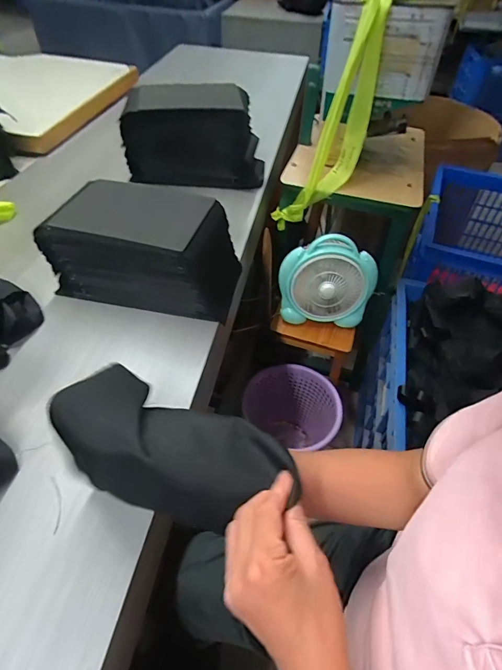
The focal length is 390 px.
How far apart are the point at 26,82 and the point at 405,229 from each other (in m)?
1.477

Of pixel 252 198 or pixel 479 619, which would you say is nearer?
pixel 479 619

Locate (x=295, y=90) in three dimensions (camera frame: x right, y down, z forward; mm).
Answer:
(193, -1054, 1668)

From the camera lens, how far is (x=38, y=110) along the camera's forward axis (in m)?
1.434

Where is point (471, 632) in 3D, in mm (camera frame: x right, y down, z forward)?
(126, 169, 220)

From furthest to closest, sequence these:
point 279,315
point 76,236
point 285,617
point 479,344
1. point 279,315
2. point 479,344
3. point 76,236
4. point 285,617

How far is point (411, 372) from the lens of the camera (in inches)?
35.41

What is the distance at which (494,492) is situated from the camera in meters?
0.245

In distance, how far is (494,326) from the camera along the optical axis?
89.1 centimetres

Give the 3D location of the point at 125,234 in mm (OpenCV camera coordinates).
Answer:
(-182, -146, 562)

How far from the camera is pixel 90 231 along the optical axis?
56.5 cm

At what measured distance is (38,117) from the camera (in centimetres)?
145.6

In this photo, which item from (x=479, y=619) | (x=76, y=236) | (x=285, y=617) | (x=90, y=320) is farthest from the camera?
(x=90, y=320)

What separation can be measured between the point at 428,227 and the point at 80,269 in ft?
4.399

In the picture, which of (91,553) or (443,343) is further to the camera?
(443,343)

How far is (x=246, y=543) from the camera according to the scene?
0.890 feet

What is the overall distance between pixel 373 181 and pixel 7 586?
1.007 m

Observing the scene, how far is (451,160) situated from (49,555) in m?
1.908

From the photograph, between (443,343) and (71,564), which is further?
(443,343)

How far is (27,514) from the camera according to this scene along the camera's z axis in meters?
0.442

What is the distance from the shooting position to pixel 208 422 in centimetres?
36.7

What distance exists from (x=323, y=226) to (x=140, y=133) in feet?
2.927

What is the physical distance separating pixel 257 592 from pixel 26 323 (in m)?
0.543
